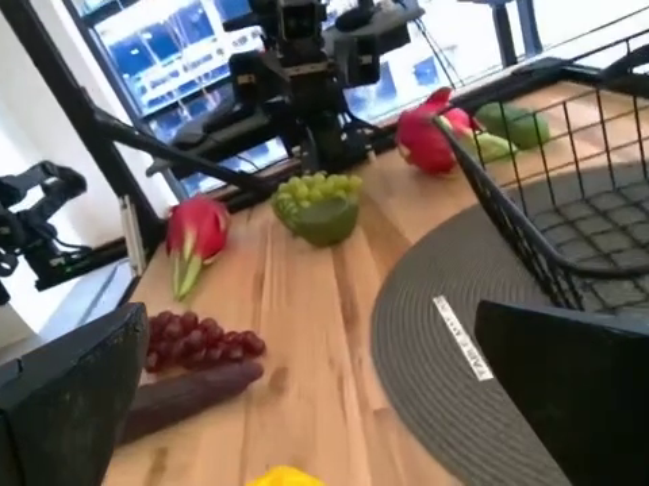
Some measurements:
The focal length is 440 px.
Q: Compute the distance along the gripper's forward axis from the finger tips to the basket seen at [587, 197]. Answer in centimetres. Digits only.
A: 30.0
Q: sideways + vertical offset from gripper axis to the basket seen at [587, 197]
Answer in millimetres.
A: right 281, down 46
